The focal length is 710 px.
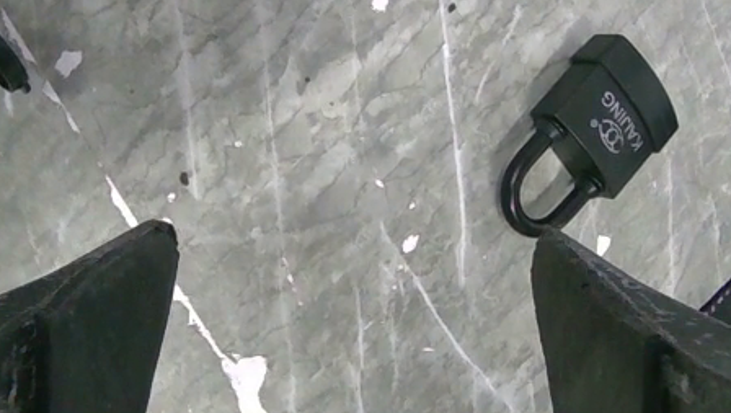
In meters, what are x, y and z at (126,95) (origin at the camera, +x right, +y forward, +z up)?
(-0.077, 0.228, 0.036)

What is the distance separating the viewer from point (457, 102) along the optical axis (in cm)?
28.6

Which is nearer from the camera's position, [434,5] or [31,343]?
[31,343]

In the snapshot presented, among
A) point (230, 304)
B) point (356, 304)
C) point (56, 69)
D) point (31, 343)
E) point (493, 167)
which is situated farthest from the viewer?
point (493, 167)

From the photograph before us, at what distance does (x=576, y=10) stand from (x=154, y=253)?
23.9 cm

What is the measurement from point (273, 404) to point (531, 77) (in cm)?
17.0

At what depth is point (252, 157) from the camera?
0.251m

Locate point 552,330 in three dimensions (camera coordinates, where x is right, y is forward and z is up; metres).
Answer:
(0.034, 0.130, -0.023)

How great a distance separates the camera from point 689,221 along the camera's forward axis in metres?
0.362

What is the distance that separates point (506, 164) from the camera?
0.302 metres

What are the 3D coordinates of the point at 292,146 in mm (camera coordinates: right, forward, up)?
(-26, 257, 22)

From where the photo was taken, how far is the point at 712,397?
0.228 ft

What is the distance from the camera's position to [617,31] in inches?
12.63

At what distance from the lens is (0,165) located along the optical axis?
21.5 centimetres

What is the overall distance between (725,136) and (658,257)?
7.6 cm

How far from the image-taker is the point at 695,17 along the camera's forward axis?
0.344 metres

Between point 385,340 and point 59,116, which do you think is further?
point 385,340

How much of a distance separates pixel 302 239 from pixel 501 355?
11.2cm

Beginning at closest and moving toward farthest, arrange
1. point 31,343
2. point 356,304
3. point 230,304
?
1. point 31,343
2. point 230,304
3. point 356,304

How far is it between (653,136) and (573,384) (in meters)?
0.215

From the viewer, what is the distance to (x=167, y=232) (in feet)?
0.482

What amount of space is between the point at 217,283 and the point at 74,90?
0.081 metres
